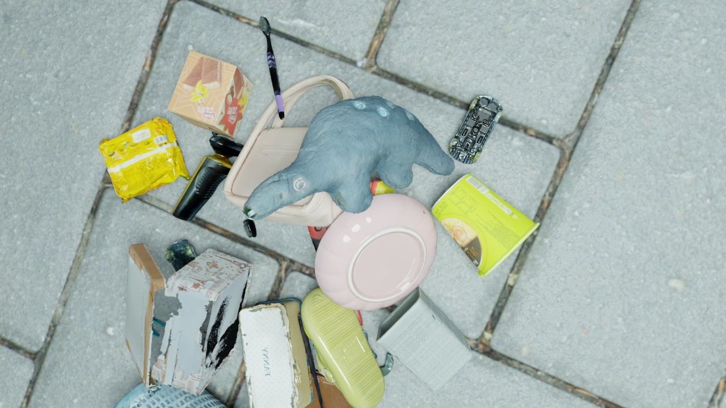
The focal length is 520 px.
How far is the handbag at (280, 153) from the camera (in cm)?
76.7
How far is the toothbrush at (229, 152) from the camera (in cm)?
83.8
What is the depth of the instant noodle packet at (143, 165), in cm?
84.0
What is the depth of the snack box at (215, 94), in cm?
79.1
